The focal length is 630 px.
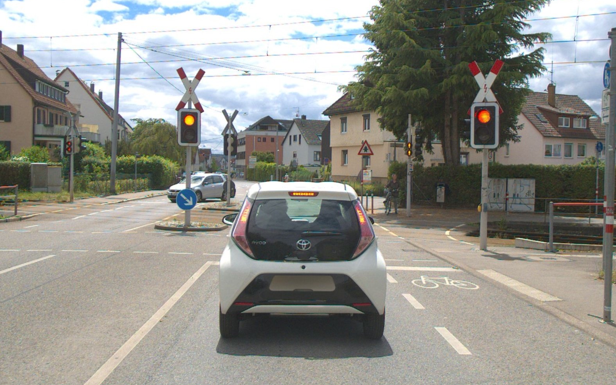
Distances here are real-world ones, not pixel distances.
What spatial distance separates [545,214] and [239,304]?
23.2 m

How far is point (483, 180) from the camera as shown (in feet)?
92.5

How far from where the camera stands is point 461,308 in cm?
770

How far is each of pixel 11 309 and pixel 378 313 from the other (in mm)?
4165

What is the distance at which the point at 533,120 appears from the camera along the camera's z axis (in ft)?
196

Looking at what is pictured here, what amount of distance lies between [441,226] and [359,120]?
32550mm

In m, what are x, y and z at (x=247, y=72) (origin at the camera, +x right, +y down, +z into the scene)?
(-3.79, -7.16, 39.33)

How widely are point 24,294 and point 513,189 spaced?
75.5ft

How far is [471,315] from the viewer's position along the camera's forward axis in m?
7.30

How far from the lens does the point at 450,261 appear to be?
1242 centimetres

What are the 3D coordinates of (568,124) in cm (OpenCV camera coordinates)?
(2519, -630, 6112)

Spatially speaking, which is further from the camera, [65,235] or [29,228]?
[29,228]

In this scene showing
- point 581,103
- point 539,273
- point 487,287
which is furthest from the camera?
point 581,103

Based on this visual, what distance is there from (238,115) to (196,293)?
74.7 feet

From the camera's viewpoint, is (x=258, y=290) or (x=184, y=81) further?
(x=184, y=81)

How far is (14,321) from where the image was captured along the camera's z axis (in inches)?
264

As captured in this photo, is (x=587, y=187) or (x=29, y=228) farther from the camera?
(x=587, y=187)

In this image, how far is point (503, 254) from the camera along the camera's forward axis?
1361 cm

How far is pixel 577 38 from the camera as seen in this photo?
687 inches

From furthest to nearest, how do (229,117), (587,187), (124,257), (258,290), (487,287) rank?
1. (229,117)
2. (587,187)
3. (124,257)
4. (487,287)
5. (258,290)

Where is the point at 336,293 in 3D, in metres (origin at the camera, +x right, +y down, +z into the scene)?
(0.26, 0.88, 5.82)

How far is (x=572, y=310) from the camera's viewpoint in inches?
296

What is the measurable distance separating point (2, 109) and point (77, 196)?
83.4 ft
